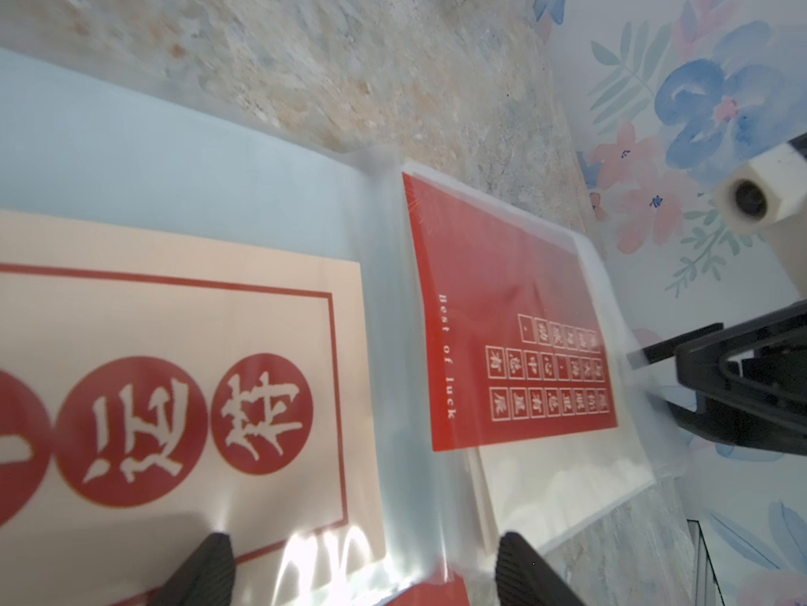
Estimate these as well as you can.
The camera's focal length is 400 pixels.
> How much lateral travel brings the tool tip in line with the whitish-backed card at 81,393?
left: 5.7 centimetres
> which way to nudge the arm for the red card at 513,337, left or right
right
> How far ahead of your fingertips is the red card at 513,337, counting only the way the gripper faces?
8.0 centimetres
